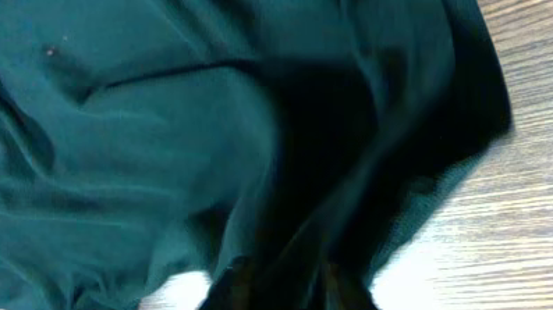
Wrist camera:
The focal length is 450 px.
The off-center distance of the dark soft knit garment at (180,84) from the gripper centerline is 74mm left.
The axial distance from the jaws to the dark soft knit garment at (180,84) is 195mm.
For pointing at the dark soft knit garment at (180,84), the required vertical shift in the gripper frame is down.
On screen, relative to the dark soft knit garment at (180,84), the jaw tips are lower.
